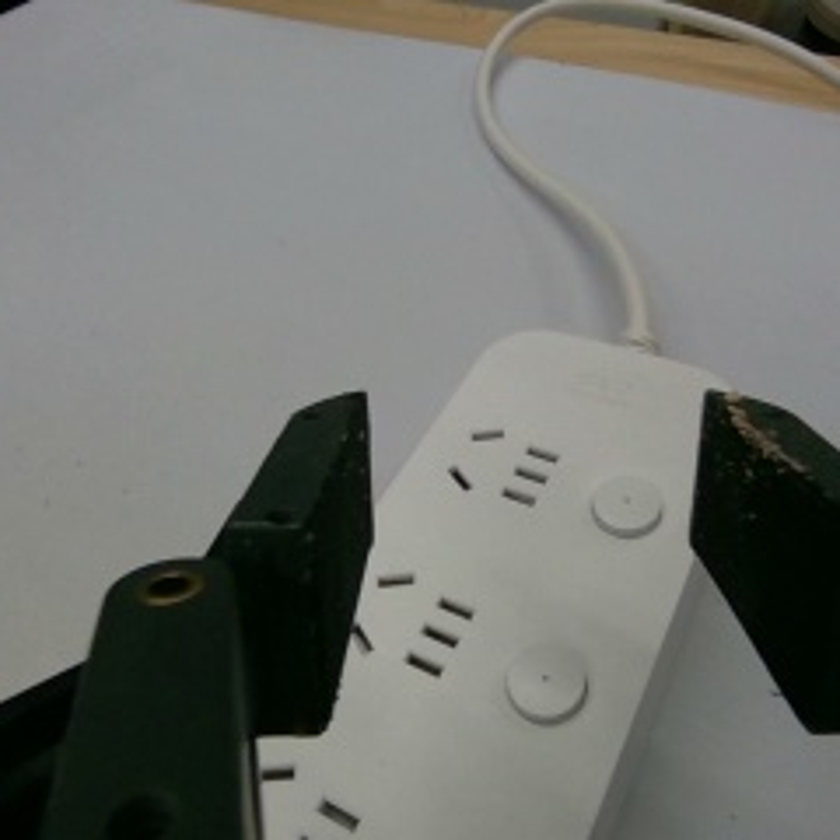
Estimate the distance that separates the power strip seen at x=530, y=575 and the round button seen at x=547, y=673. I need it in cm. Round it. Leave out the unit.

2

